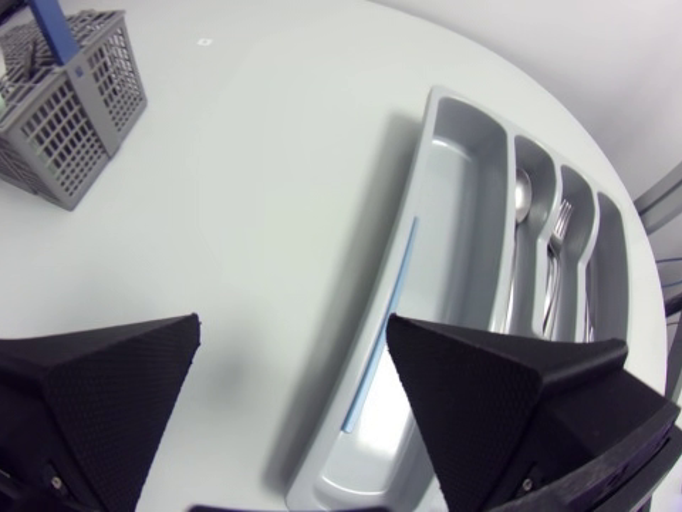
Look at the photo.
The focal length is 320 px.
Need to know the nearer one: the spot at (327,145) or the basket at (54,115).
(a) the basket at (54,115)
(b) the spot at (327,145)
a
Order the spot at (243,128) and the spot at (367,374) by distance to the camera: which is closest?
(a) the spot at (367,374)
(b) the spot at (243,128)
a
is the spot at (80,248) further away than 10 cm from cam
(a) Yes
(b) No
a
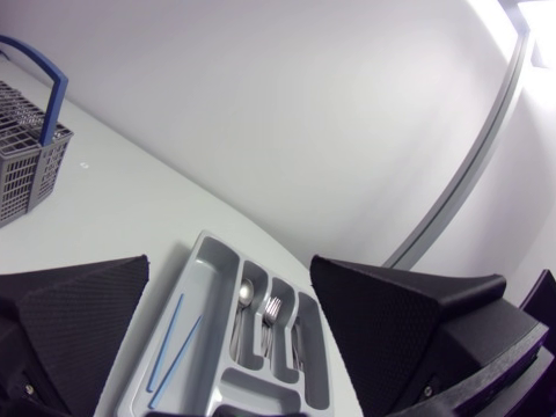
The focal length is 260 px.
Order the spot at (23,234) and the spot at (38,74) by distance to the camera: which is closest?
(a) the spot at (23,234)
(b) the spot at (38,74)
a
is the spot at (321,323) further away than 70 cm from cam
(a) Yes
(b) No
b
